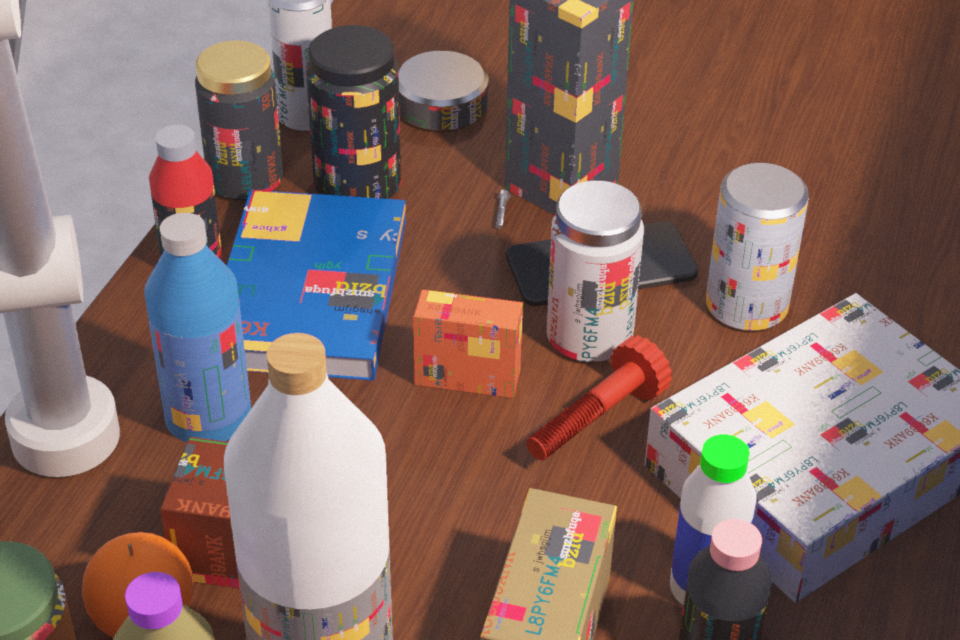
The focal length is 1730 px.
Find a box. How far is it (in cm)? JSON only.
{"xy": [467, 343], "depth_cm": 127.2}
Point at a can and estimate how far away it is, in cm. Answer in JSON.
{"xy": [442, 91], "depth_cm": 153.3}
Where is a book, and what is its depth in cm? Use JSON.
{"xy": [317, 275], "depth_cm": 136.9}
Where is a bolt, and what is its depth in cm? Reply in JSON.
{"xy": [628, 377], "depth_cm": 127.5}
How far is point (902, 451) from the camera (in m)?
1.184
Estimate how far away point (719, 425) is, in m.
1.200
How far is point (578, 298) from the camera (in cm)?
128.4
